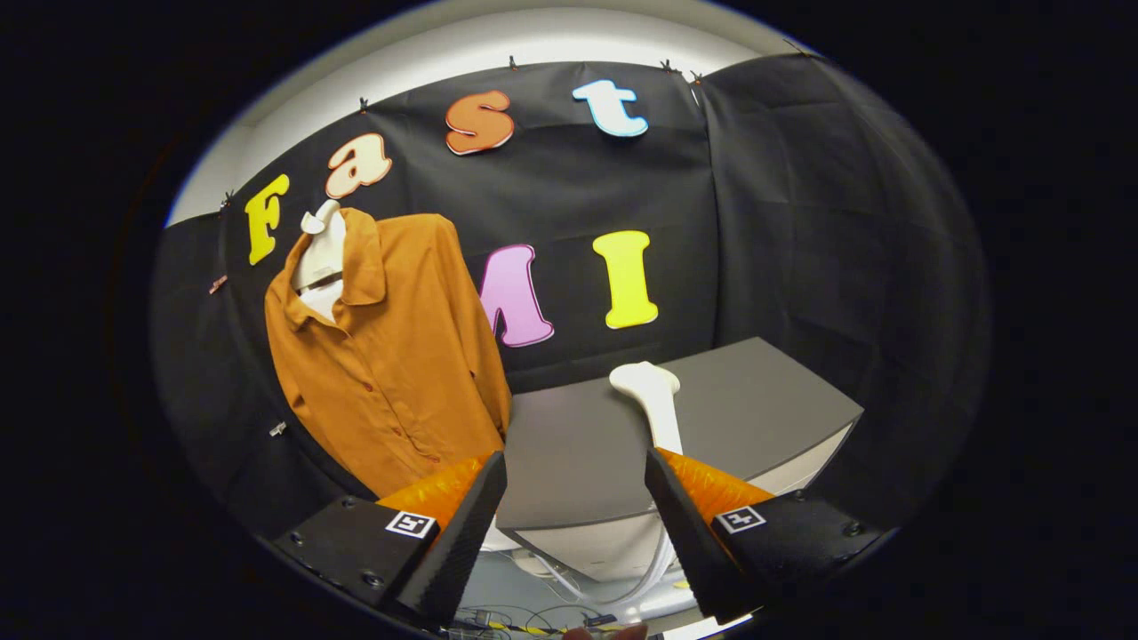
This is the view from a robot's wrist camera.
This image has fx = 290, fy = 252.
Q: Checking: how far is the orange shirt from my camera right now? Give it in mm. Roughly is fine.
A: Looking through the camera, the orange shirt is about 357 millimetres away.
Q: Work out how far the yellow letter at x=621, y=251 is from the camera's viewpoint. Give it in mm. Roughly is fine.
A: Relative to the camera, the yellow letter at x=621, y=251 sits at a depth of 784 millimetres.
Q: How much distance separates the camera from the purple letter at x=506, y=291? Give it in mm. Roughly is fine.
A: Looking through the camera, the purple letter at x=506, y=291 is about 769 millimetres away.
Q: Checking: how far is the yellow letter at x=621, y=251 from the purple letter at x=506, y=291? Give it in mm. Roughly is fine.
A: A string stretched from the yellow letter at x=621, y=251 to the purple letter at x=506, y=291 would measure 346 millimetres.
